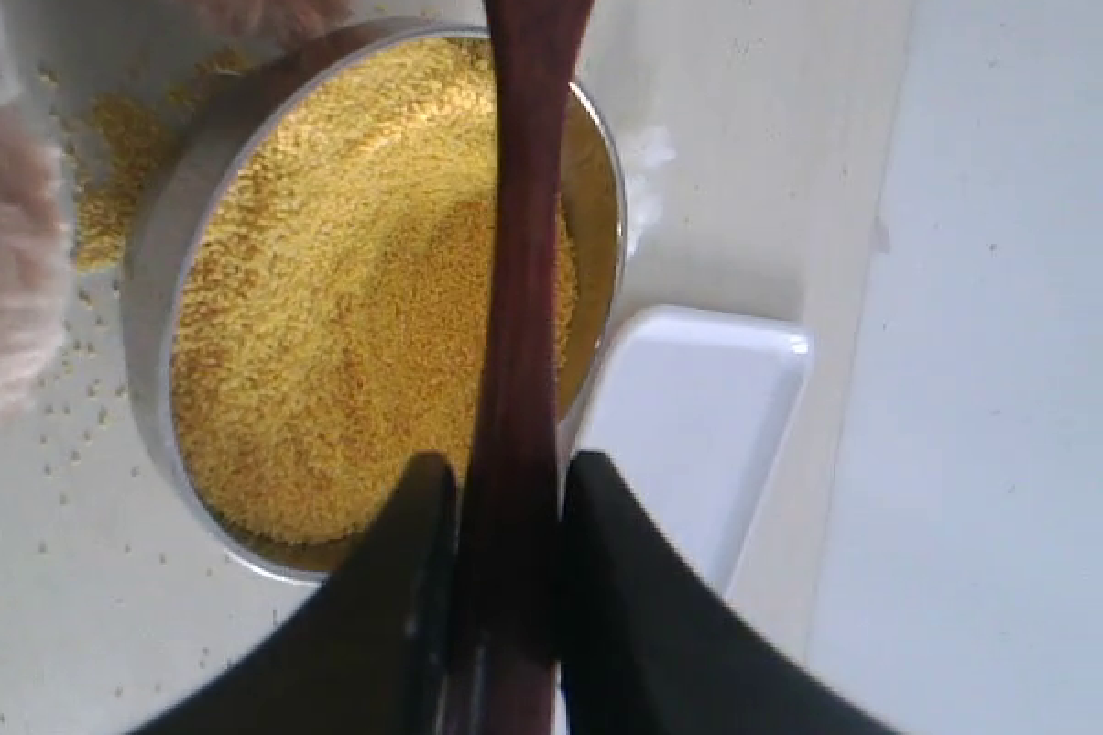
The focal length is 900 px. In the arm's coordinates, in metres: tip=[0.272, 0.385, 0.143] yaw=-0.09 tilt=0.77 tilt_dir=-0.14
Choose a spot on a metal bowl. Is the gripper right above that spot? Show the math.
Metal bowl: pixel (176, 208)
Spot straight below the gripper: (72, 231)
Offset right in the picture ≈ 0.001 m
Offset up in the picture ≈ 0.020 m
Picture right, in the arm's axes = (cos(yaw), sin(yaw)) = (cos(-0.09), sin(-0.09)) = (0.996, -0.090)
Picture up, in the arm's axes = (-sin(yaw), cos(yaw)) = (0.090, 0.996)
Move = offset right × picture right + offset up × picture up = 0.001 × (0.996, -0.090) + 0.020 × (0.090, 0.996) = (0.003, 0.020) m
New position = tip + move = (0.272, 0.385) + (0.003, 0.020) = (0.275, 0.405) m
Distance to move = √(0.003² + 0.020²) = 0.02022 m
Lined up (within 0.02 m)? 0.02022 ≥ 0.02, so no
